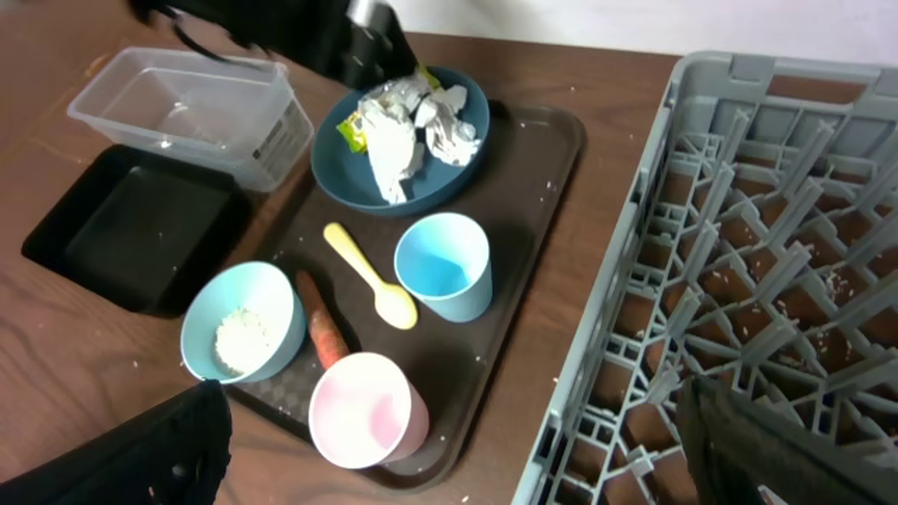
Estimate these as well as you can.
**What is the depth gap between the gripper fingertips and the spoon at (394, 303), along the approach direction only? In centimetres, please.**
30.4 centimetres

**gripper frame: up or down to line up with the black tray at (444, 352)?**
Down

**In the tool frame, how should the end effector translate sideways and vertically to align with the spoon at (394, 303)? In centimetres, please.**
Left by 5.0 centimetres, then down by 15.6 centimetres

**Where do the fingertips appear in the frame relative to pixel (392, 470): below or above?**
Above

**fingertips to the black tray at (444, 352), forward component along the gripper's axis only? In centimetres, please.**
26.1 centimetres

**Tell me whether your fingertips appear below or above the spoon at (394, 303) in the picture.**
Below

